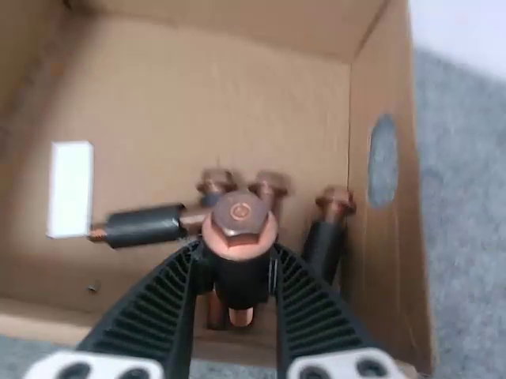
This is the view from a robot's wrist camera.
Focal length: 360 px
1. longest dimension the white rectangular label
Roughly 5.8 centimetres at its longest.
2. Quick one: depth of the black sleeve?
I'd say 12.0 centimetres.
3. For this image, determine the depth of the copper hex-head bolt.
The camera is 11.1 centimetres from the copper hex-head bolt.
4. Along the viewing direction, how far away is the white rectangular label?
Its depth is about 20.8 centimetres.
